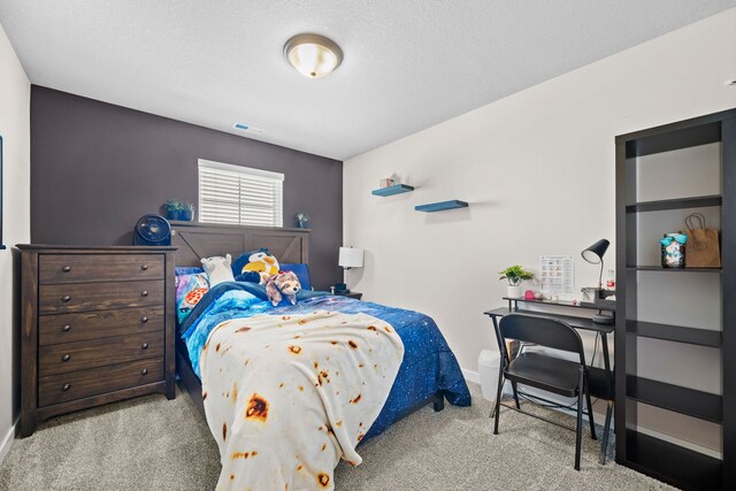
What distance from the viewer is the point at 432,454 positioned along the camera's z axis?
1.95 meters

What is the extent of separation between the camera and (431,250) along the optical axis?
3545 millimetres

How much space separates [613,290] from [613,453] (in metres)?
0.99

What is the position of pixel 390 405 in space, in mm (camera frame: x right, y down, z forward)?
(140, 998, 2053)

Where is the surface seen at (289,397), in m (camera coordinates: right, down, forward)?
(-0.36, 0.69, 1.49)

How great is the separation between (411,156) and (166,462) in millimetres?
3379

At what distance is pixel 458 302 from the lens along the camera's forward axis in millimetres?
3273

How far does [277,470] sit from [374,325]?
2.96 feet

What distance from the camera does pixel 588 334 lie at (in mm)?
2406

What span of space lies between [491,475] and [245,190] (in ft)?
11.6

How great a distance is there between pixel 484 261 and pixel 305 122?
7.47 feet

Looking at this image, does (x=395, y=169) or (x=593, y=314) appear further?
(x=395, y=169)

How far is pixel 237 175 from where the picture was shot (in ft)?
12.5

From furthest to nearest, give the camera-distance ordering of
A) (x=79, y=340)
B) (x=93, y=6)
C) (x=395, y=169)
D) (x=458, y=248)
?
(x=395, y=169)
(x=458, y=248)
(x=79, y=340)
(x=93, y=6)

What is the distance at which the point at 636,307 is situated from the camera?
2100 millimetres

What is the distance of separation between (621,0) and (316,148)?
10.5ft

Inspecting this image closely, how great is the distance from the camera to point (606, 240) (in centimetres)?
214

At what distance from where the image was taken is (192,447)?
198 centimetres

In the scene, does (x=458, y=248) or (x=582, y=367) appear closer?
(x=582, y=367)

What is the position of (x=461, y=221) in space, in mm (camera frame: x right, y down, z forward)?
(932, -240, 3270)

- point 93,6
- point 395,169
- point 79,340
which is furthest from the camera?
point 395,169

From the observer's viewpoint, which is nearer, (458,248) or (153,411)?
(153,411)

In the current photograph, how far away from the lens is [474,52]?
2.25 m
